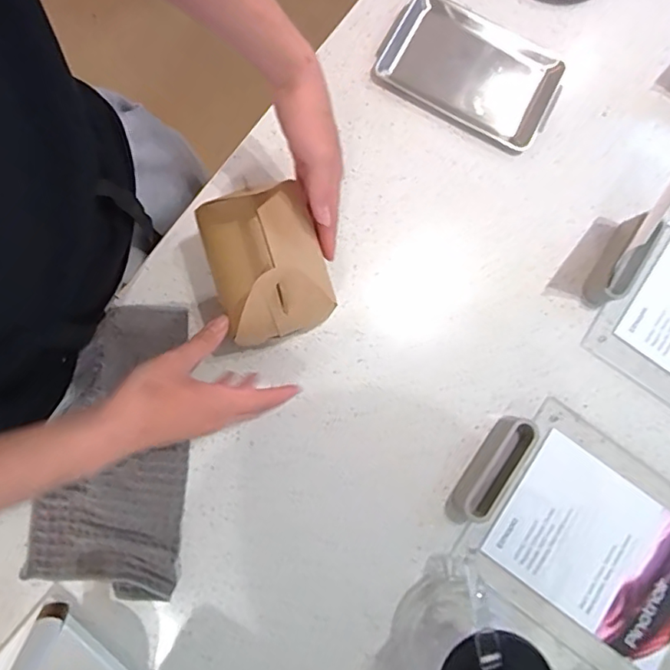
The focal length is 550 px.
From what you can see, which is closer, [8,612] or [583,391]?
[8,612]

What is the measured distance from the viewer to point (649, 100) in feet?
2.144

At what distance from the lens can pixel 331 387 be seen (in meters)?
0.601

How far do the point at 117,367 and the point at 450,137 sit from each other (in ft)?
1.479

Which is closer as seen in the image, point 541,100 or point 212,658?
point 212,658

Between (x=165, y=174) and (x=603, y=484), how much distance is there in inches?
22.83

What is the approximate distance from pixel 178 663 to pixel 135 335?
31.8 centimetres

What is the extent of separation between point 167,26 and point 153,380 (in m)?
0.887

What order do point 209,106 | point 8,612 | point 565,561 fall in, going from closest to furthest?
point 8,612
point 565,561
point 209,106

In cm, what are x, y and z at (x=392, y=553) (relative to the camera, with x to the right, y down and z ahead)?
(5.6, 21.7, 59.7)

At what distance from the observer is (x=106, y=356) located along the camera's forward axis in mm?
562

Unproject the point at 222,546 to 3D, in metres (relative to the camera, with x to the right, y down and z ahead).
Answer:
(-0.114, 0.209, 0.584)

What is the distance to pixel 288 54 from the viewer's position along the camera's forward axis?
0.414m

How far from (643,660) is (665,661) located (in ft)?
0.071

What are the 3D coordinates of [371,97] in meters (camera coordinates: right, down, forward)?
(0.044, -0.284, 0.632)

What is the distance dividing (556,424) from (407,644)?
10.47 inches

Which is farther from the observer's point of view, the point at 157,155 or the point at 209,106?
the point at 209,106

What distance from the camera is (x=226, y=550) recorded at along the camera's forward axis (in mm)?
583

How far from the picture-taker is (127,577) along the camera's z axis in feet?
1.814

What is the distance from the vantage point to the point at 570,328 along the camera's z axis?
631 millimetres

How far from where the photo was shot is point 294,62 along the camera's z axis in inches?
16.46

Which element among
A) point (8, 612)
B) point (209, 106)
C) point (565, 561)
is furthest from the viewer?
point (209, 106)

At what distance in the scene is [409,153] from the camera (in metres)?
0.630
